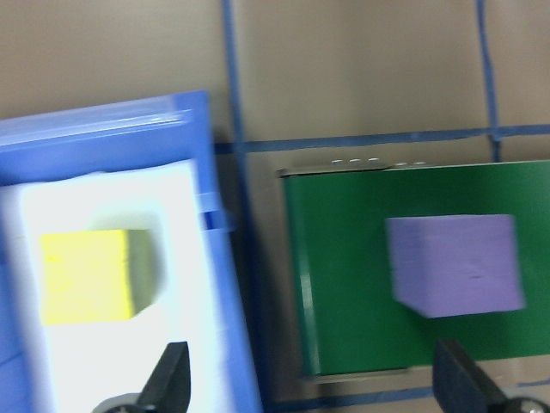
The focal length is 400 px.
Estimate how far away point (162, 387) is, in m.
0.112
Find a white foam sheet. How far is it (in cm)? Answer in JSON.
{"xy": [87, 363], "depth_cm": 31.3}
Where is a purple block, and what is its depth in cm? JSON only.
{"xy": [455, 267], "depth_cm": 25.5}
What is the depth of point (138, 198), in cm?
32.4
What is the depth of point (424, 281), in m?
0.257
